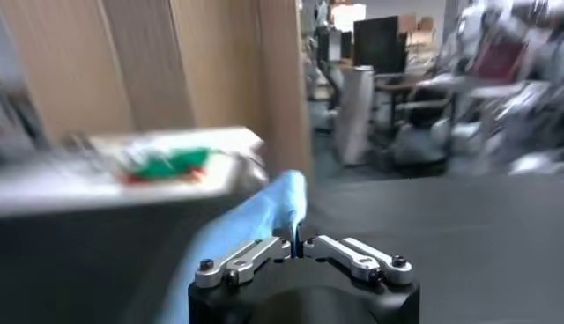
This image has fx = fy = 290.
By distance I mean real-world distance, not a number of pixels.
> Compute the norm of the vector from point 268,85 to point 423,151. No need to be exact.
The segment joining point 268,85 and point 423,151 has a length of 190 cm.
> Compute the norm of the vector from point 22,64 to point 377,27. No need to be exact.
The segment joining point 22,64 and point 377,27 has a length of 226 cm.
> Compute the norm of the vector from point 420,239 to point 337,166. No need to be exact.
The segment joining point 420,239 and point 337,166 has a length of 235 cm.
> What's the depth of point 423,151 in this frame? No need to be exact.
Measured from the camera, point 423,151 is 294 cm away.
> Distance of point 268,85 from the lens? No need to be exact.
Looking through the camera, point 268,85 is about 188 cm away.
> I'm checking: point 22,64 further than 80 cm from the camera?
yep
